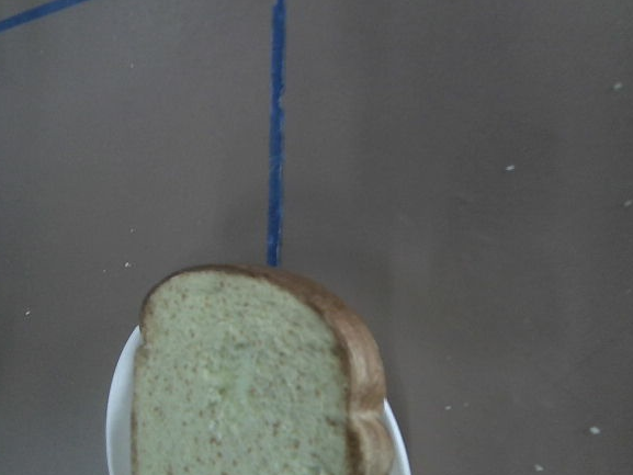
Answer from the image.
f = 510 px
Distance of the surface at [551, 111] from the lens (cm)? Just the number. 22.5
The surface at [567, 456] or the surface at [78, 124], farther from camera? surface at [78, 124]
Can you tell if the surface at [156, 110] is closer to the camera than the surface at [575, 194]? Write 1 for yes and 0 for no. 0
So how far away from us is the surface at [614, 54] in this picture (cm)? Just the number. 21.3
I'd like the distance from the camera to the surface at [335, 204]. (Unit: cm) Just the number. 27.5
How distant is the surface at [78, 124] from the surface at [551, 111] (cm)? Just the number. 32.4
